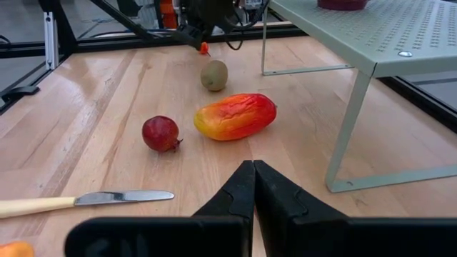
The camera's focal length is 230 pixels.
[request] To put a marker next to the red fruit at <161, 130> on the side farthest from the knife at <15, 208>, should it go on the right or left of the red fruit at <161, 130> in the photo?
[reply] Right
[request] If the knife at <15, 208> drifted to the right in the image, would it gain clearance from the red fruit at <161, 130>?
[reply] No
